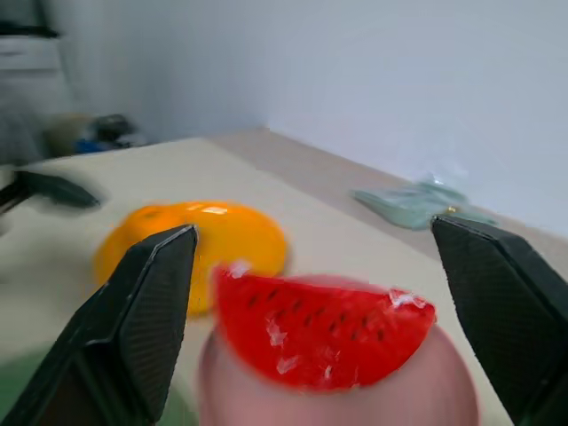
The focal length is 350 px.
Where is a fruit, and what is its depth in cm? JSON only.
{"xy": [316, 337], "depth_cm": 22.3}
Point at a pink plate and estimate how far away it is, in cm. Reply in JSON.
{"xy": [430, 392], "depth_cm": 24.3}
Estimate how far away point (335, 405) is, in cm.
23.7
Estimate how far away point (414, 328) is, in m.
0.229
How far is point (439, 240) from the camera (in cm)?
9.7
